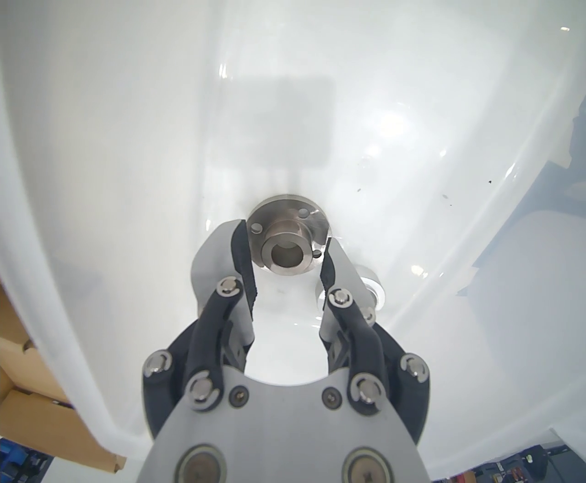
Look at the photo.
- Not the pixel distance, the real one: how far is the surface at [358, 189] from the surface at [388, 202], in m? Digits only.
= 0.021
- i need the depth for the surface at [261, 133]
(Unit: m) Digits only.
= 0.116
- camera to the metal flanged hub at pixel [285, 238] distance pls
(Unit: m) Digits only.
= 0.124
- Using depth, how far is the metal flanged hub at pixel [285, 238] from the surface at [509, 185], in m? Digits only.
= 0.141
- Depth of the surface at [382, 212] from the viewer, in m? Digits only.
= 0.136
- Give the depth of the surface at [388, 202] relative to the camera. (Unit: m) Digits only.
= 0.133
